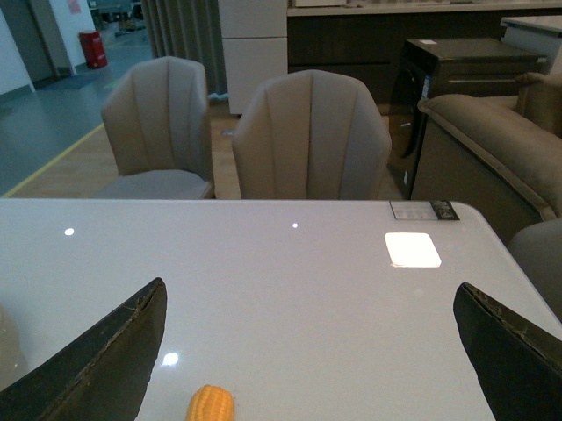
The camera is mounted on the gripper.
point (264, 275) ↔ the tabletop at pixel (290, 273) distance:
0.046 m
